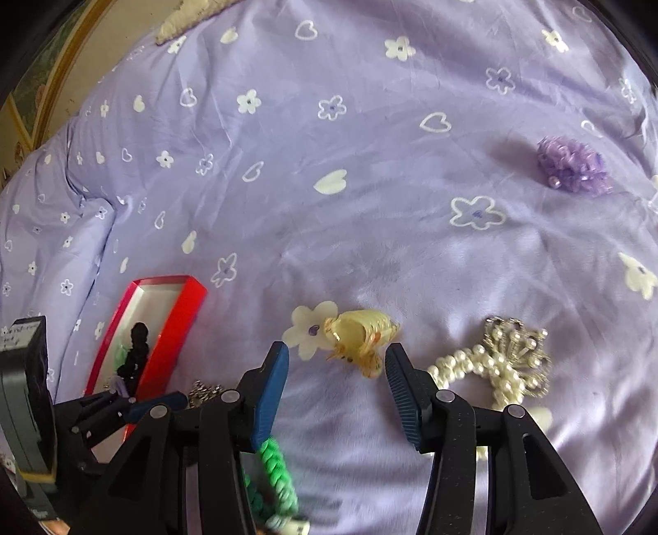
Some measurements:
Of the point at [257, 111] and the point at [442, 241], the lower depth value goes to the point at [442, 241].
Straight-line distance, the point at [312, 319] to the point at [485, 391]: 11.8 cm.
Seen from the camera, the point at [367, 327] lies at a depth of 11.8 cm.
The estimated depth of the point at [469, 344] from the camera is 12.0 cm.
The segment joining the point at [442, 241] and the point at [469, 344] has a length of 7.3 cm.
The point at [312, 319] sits 17.2 cm from the camera.
